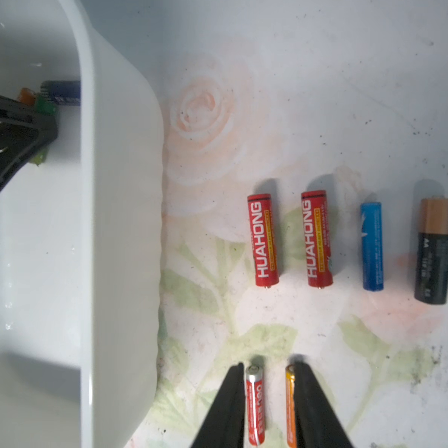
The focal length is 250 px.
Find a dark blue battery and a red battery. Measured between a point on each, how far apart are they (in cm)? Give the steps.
Dark blue battery: at (371, 209), depth ≈ 12.8 cm
Red battery: at (316, 230), depth ≈ 13.1 cm
Offset in the image plane ≈ 2.9 cm
Depth offset = 13.1 - 12.8 = 0.3 cm
Distance = √(offset in the image plane² + depth offset²) = √(2.9² + 0.3²) = 2.9 cm
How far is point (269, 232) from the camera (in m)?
0.138
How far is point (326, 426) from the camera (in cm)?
6.4
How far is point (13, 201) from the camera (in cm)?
18.2
